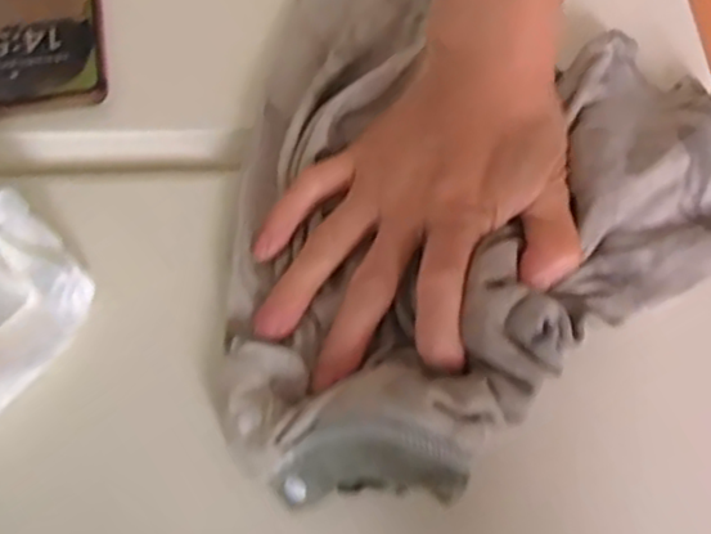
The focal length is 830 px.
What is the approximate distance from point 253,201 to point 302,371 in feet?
0.267

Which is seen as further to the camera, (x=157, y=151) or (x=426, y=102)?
(x=157, y=151)

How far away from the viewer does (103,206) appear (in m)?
0.359

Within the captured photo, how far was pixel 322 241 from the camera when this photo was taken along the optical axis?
1.075ft

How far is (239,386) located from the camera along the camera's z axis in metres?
0.305

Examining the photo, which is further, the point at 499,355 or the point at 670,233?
the point at 670,233

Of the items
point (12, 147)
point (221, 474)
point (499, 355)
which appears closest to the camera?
point (499, 355)

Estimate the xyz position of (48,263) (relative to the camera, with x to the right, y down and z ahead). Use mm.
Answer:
(-114, -2, 310)

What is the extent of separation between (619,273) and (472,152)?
0.251ft

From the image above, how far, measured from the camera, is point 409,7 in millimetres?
394

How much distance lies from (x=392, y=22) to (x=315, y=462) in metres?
0.211

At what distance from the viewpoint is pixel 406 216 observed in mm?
324

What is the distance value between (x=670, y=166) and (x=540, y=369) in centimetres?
11.3

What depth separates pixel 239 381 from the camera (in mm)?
305

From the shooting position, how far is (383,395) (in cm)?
28.6

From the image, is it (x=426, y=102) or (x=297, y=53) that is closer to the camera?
(x=426, y=102)

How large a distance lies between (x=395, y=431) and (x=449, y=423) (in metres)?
0.018

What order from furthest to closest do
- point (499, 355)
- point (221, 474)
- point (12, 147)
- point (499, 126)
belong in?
1. point (221, 474)
2. point (12, 147)
3. point (499, 126)
4. point (499, 355)

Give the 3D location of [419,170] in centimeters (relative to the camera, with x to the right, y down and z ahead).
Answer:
(2.5, -3.8, 32.7)

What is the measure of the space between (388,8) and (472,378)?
19.3cm

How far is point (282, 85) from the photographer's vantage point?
0.380 metres

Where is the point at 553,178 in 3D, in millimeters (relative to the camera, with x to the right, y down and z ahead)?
(80, -36, 332)

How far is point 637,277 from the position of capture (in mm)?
332
